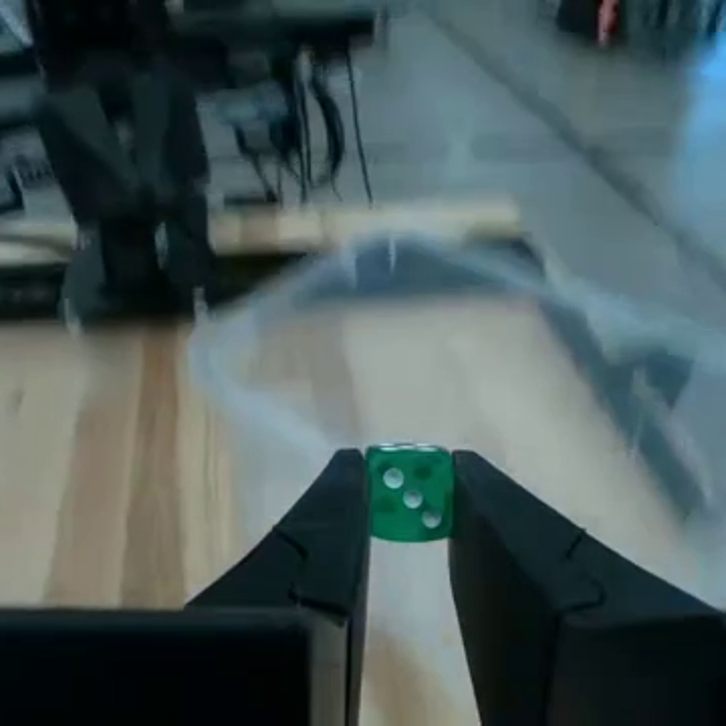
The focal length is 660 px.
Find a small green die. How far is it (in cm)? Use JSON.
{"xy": [410, 466], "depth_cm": 10.5}
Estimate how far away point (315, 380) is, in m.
0.522
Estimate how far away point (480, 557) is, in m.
0.082
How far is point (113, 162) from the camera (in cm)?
27.7
